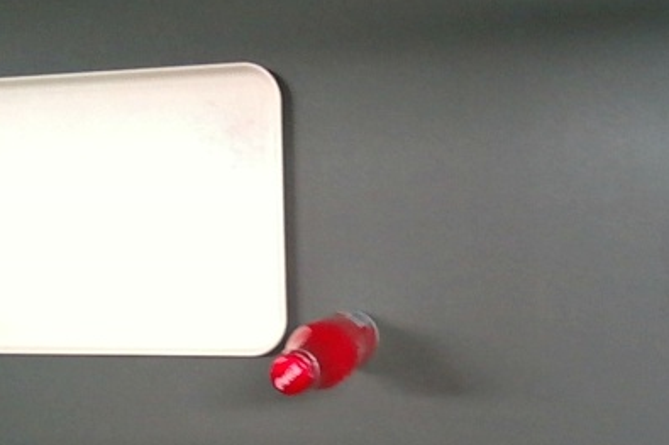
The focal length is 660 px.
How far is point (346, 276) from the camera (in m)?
0.60
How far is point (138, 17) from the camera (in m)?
0.61
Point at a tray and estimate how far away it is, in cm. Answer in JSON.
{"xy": [100, 208], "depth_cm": 62.3}
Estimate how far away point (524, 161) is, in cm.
57.5
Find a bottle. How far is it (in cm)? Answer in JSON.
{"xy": [322, 352], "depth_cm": 45.7}
